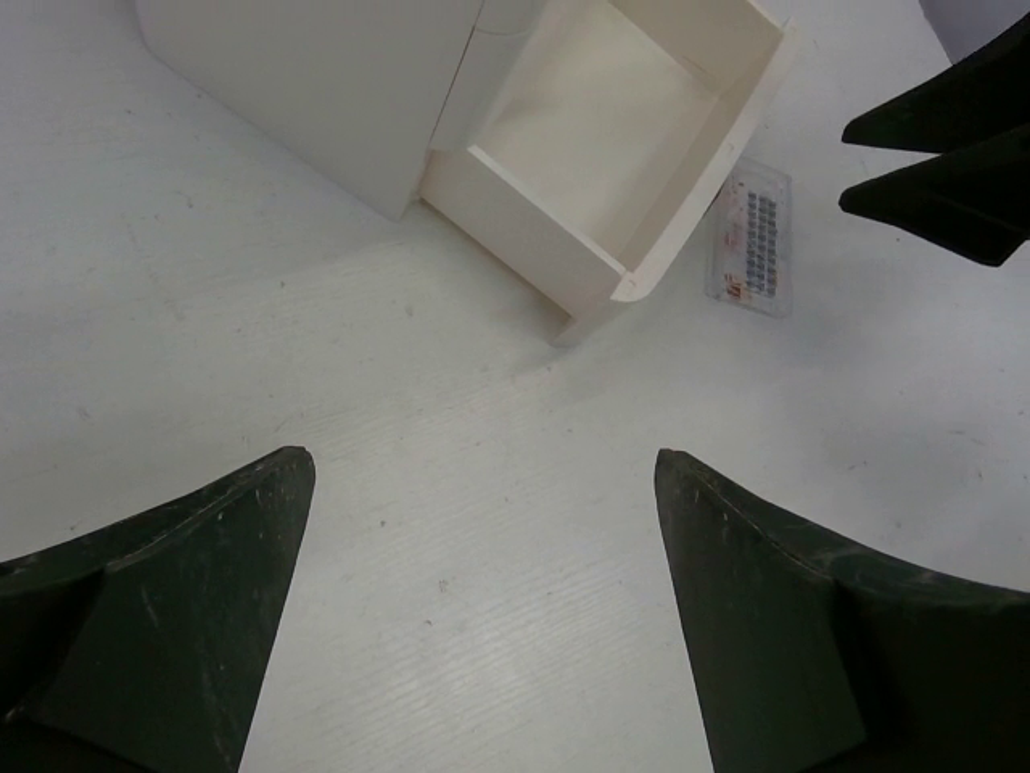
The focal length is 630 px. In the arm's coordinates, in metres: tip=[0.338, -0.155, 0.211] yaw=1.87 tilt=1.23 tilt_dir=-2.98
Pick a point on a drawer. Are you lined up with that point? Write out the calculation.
Drawer: at (604, 145)
Where the gripper would land if lowered straight down: (363, 537)
Gap right in the image ~ 0.144 m
Gap up in the image ~ 0.269 m
Image right, in the arm's axes = (cos(yaw), sin(yaw)) = (cos(1.87), sin(1.87)) = (-0.295, 0.956)
Image up, in the arm's axes = (-sin(yaw), cos(yaw)) = (-0.956, -0.295)
Move = gap right * image right + gap up * image up = 0.144 * (-0.295, 0.956) + 0.269 * (-0.956, -0.295) = (-0.300, 0.058) m
Target = tip + move = (0.338, -0.155) + (-0.300, 0.058) = (0.038, -0.097) m
Length of the move = sqrt((-0.300)**2 + 0.058**2) = 0.306 m
Lined up (within 0.02 m)? 0.306 >= 0.02, so no
